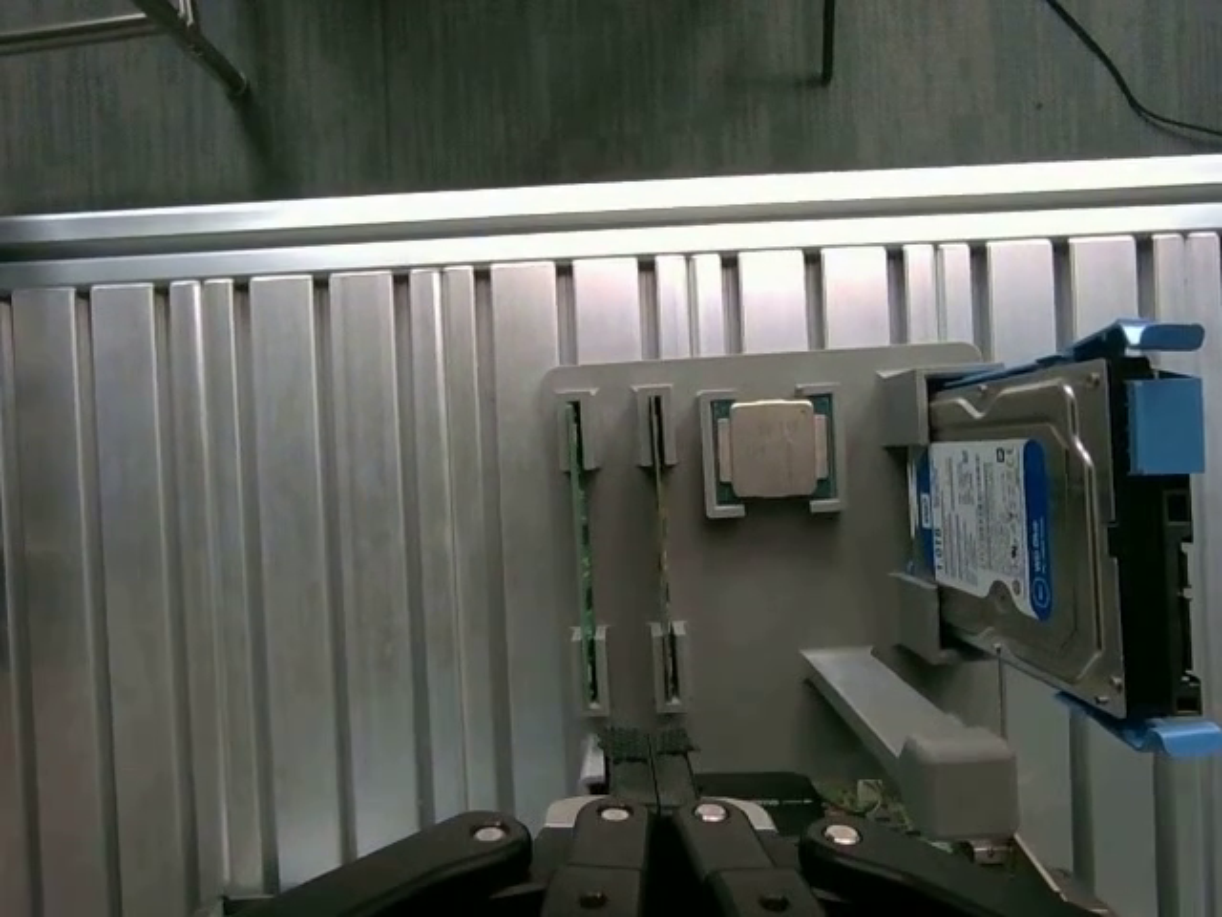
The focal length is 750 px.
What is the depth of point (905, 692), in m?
0.292
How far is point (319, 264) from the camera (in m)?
0.365
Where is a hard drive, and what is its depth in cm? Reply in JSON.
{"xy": [1051, 526], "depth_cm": 23.3}
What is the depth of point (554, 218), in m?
0.365
